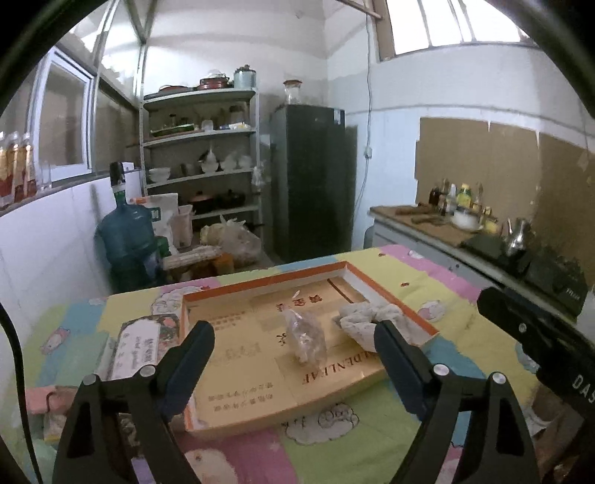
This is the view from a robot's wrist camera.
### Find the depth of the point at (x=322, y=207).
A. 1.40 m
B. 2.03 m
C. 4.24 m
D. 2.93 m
B. 2.03 m

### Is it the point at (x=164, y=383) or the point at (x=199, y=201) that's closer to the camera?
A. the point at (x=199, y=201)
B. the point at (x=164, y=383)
B. the point at (x=164, y=383)

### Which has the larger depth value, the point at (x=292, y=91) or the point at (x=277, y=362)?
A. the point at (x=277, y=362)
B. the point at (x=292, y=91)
B. the point at (x=292, y=91)

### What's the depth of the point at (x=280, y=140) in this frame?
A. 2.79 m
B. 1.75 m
B. 1.75 m

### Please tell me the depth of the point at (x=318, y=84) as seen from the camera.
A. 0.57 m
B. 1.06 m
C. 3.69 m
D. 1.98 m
D. 1.98 m

